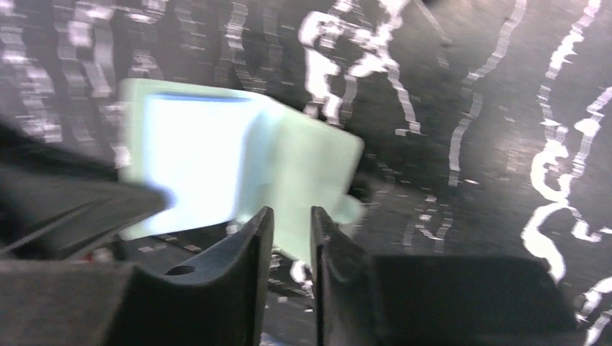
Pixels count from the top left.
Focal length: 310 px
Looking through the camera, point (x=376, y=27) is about 17 centimetres away.
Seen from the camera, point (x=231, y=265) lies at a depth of 8 centimetres.
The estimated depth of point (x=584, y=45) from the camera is 14 centimetres.
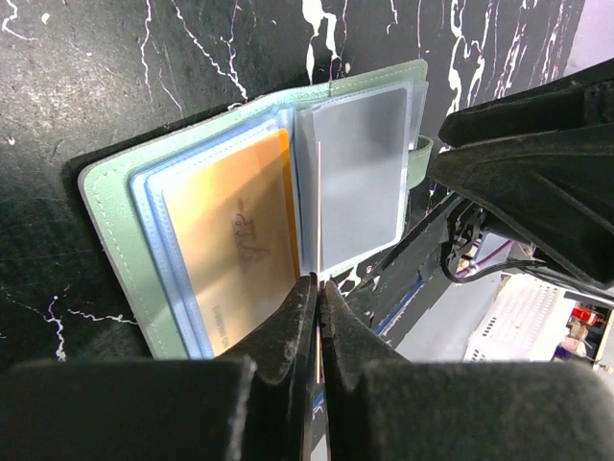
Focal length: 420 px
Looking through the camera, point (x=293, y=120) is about 16 centimetres away.
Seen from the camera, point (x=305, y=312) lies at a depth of 11 centimetres.
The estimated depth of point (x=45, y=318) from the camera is 12 centimetres.
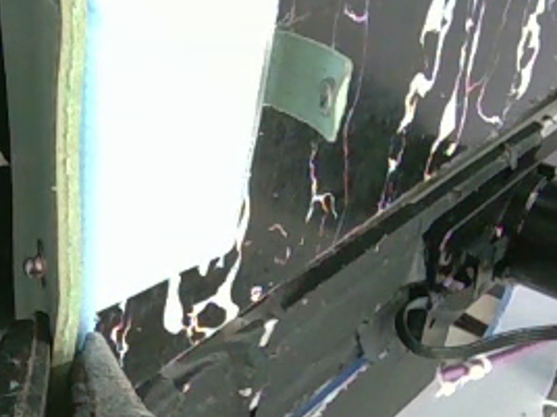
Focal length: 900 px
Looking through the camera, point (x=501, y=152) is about 48 centimetres away.
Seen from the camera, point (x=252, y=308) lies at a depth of 33 centimetres.
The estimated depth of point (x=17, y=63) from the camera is 18 centimetres.
